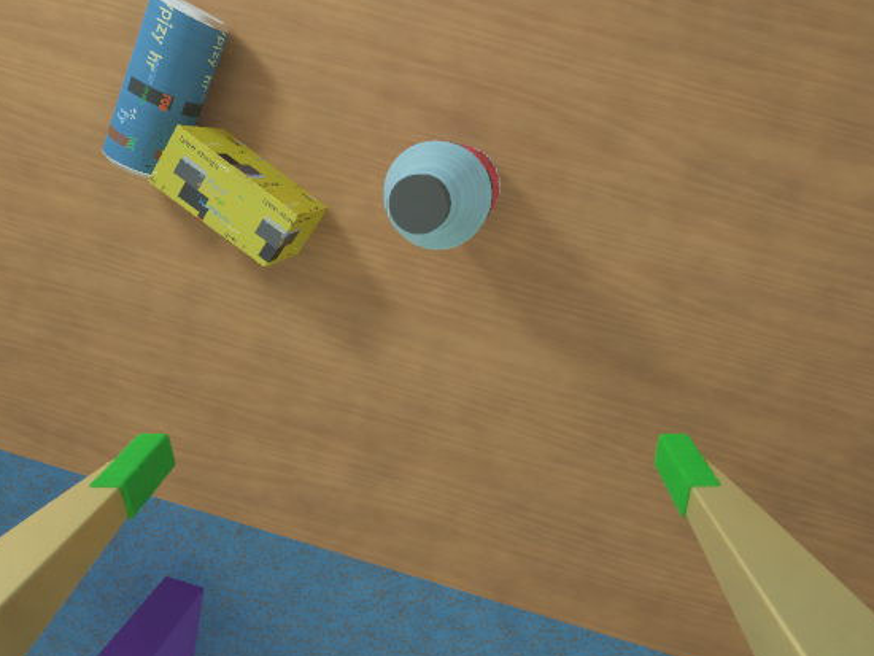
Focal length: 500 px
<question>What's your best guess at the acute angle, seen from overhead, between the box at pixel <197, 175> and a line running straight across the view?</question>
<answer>36 deg</answer>
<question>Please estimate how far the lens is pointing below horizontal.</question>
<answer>68 deg</answer>
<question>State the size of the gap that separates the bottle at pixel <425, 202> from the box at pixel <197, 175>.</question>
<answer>8.5 centimetres</answer>
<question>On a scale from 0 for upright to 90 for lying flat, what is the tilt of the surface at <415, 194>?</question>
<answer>90 deg</answer>
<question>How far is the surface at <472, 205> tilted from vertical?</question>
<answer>30 deg</answer>
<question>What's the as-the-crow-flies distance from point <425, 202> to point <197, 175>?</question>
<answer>22.6 centimetres</answer>
